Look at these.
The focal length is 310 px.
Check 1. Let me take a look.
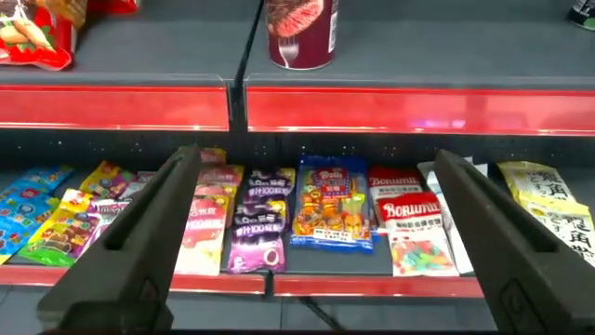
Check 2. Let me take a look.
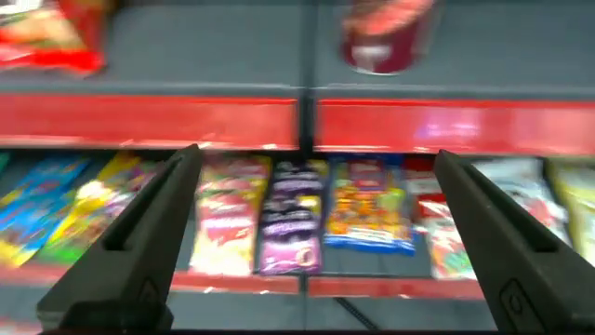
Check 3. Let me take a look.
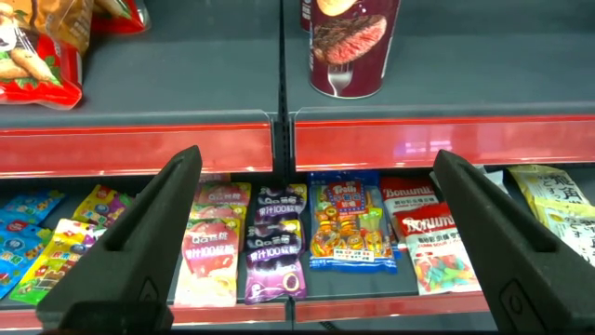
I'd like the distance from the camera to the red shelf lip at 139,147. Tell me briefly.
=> That's 0.231 meters.
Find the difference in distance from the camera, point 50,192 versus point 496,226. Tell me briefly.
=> 0.581 meters behind.
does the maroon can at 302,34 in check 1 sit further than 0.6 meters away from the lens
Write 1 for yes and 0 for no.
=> 0
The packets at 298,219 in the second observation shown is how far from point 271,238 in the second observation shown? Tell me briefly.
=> About 0.063 meters.
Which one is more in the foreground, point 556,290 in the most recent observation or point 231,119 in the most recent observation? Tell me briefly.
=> Point 556,290 in the most recent observation sits closer.
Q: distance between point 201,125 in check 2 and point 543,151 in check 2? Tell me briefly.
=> Close to 0.252 meters.
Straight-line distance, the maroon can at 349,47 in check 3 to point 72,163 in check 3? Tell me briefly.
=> About 0.229 meters.
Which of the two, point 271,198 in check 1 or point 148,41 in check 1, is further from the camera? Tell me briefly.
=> Point 271,198 in check 1 is the more distant one.
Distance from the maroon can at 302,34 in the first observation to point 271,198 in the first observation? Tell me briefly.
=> I get 0.436 meters.
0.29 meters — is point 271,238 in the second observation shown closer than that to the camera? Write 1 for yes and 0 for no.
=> 0
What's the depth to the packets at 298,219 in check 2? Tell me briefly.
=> About 0.579 meters from the camera.
